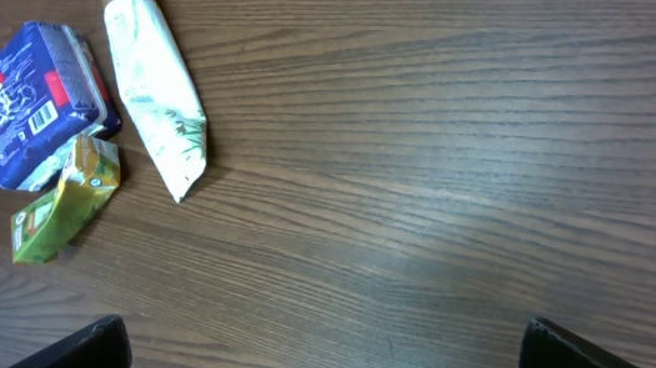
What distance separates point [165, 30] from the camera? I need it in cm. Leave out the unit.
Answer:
37.4
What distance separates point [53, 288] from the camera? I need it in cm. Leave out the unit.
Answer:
43.4
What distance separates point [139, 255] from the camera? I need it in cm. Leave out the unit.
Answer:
39.5
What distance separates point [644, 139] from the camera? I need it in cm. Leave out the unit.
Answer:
26.3
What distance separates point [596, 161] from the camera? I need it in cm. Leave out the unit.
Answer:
27.1
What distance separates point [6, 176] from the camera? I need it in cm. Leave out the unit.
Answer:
38.8
